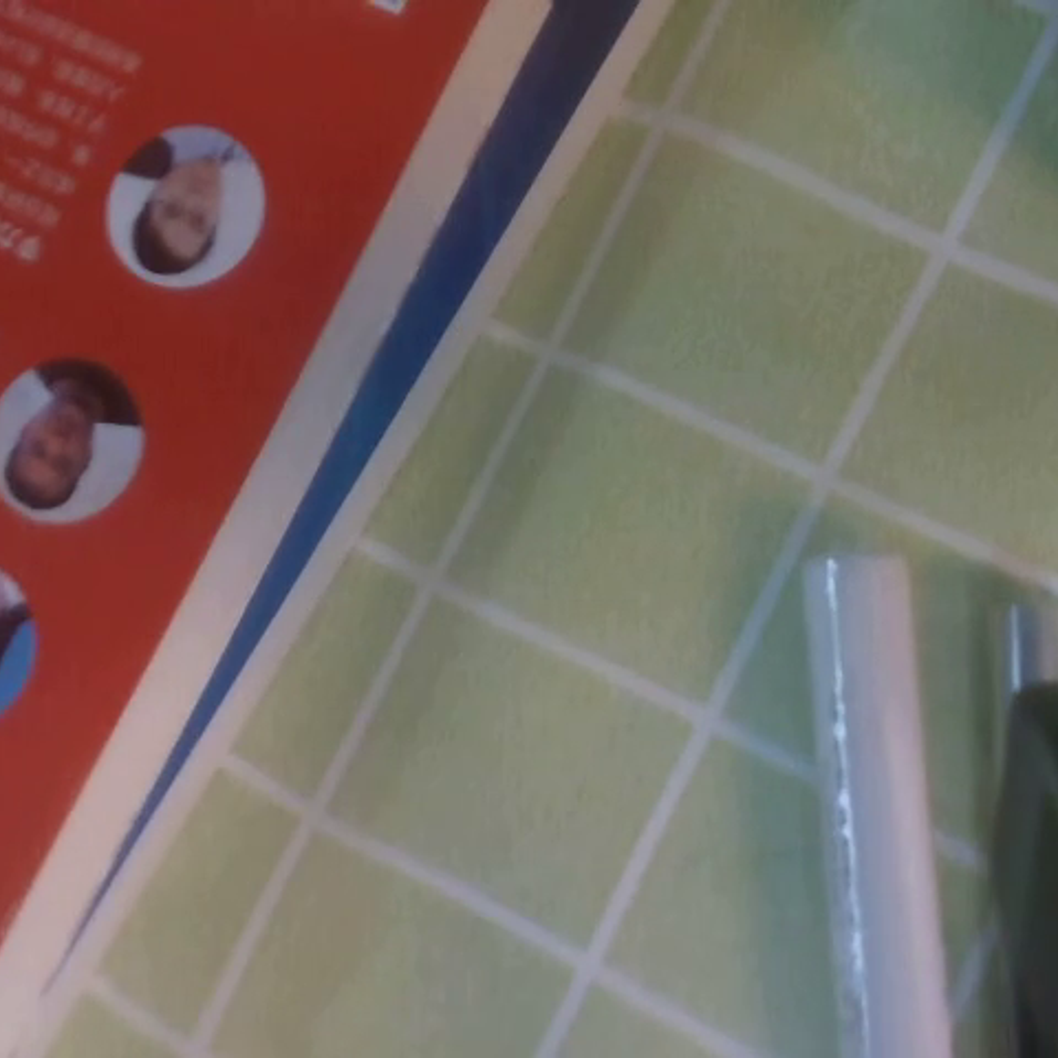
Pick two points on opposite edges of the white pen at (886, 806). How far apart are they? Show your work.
Actual span ≈ 1.4 cm
Endpoints: (825, 811), (926, 803)
Span in the image = √((926 − 825)² + (811 − 803)²) = 101 px
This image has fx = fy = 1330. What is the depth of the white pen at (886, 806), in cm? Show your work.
Depth = focal length × actual span ÷ span in the image = 1330 × 1.4 ÷ 101 = 18.4 cm
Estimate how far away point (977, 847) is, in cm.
18.8
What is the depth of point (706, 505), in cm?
20.1
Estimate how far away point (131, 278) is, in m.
0.195
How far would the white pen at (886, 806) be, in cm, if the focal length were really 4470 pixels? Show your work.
Depth = focal length × actual span ÷ span in the image = 4470 × 1.4 ÷ 101 = 62.0 cm
